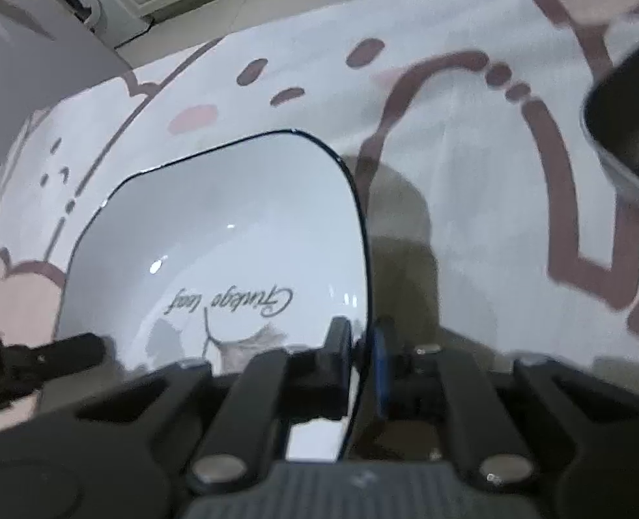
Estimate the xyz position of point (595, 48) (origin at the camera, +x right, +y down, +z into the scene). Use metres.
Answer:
(0.154, -0.117, 0.222)

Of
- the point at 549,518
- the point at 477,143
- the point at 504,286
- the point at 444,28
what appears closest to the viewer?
the point at 549,518

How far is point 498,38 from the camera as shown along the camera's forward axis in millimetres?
260

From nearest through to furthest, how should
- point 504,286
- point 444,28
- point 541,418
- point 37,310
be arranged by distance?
point 541,418
point 504,286
point 444,28
point 37,310

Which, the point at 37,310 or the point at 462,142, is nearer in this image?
the point at 462,142

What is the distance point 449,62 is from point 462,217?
4.30 inches

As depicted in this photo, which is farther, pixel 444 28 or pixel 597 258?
pixel 444 28

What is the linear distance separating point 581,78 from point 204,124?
27.8 cm

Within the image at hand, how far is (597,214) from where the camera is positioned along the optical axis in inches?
7.59

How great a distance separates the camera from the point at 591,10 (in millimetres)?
232

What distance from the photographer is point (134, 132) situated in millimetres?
429

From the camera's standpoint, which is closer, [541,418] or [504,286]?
[541,418]

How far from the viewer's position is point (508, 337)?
19.2cm

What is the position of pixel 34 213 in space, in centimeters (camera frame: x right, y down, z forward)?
(-32.7, -4.5, 48.5)

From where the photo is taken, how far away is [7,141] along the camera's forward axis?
800 mm

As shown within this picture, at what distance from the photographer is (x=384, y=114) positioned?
279 mm

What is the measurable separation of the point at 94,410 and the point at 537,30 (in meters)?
0.292

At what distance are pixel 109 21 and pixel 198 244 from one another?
9.597 feet

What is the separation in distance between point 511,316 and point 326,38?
0.826 ft

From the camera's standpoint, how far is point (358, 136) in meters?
0.282

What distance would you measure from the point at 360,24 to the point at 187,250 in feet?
0.725

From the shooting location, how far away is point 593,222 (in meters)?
0.193

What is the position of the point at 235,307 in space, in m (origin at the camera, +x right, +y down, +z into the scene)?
(-0.034, 0.020, 0.194)
